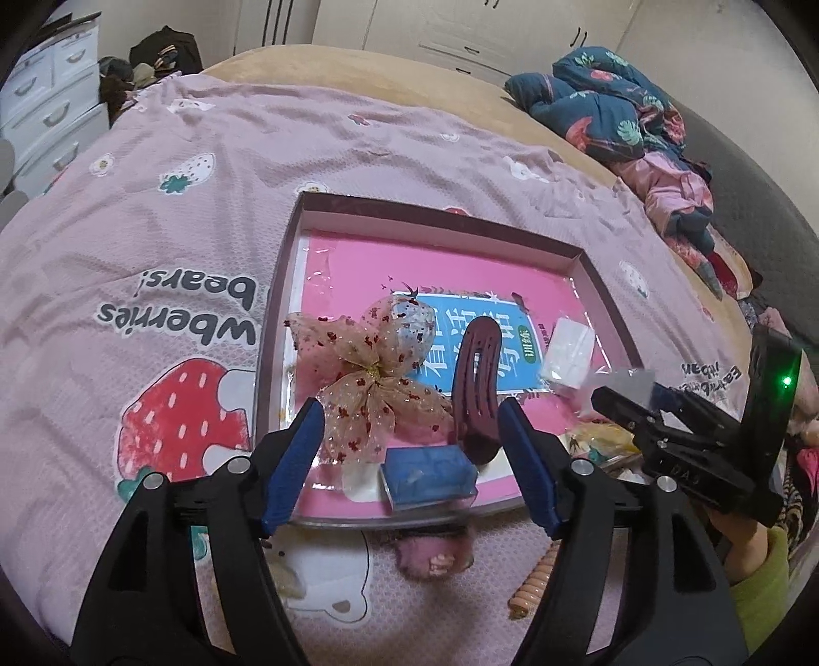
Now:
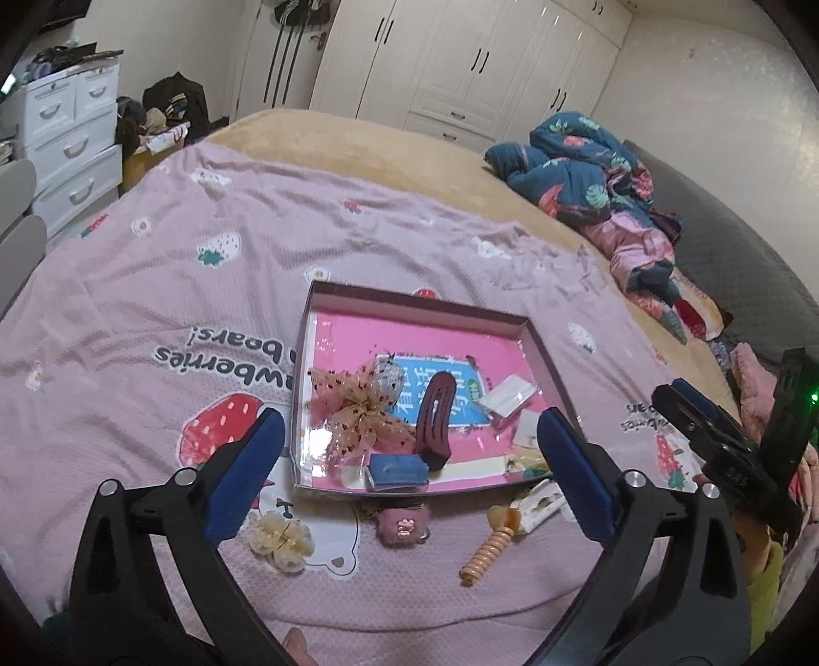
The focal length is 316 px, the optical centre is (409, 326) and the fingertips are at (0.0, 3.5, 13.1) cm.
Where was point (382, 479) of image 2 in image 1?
[406, 496]
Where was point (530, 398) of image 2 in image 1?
[591, 352]
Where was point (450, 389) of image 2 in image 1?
[494, 340]
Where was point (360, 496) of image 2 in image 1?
[373, 525]
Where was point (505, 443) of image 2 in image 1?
[567, 415]
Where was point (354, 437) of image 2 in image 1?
[360, 427]
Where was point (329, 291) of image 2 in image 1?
[326, 206]
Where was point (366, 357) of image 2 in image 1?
[378, 294]
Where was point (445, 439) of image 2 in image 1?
[493, 414]
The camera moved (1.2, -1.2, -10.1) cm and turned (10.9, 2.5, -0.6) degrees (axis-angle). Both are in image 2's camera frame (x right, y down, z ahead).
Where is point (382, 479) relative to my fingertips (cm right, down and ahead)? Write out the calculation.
Same point in image 1: (406, 496)
Lens distortion: large, but it mostly cancels out here
Corrected for the turn = (406, 496) rotated by (-10.9, -2.5, 0.6) degrees = (388, 584)
Disparity in y = 584 - 479 = 105 px
Pixels from centre = 584 - 326 = 258 px
Depth = (focal length × move down - pixels from centre × move ahead) / disparity = (316 × (-1.2) - 258 × (-10.1)) / 105 = (-379.2 - (-2605.8)) / 105 = 2226.6 / 105 = 21.2 cm
Right of the camera ≈ -2.0 cm
Down from the camera ≈ 11.2 cm
From the fingertips = (right, down, depth) - fingertips = (-2.0, 11.2, 21.2) - (0.0, 3.5, 13.1) = (-2.0, 7.7, 8.1) cm
Would closing now pinch that exact spot? no
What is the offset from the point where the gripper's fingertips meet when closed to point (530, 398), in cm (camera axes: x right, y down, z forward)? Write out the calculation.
Same point in image 1: (591, 352)
Lens distortion: too large to triangulate
Estimated depth ≈ 34.3 cm
Right of the camera ≈ 14.2 cm
Down from the camera ≈ 8.4 cm
From the fingertips = (right, down, depth) - fingertips = (14.2, 8.4, 34.3) - (0.0, 3.5, 13.1) = (14.2, 4.9, 21.2) cm
Would closing now pinch that exact spot? no
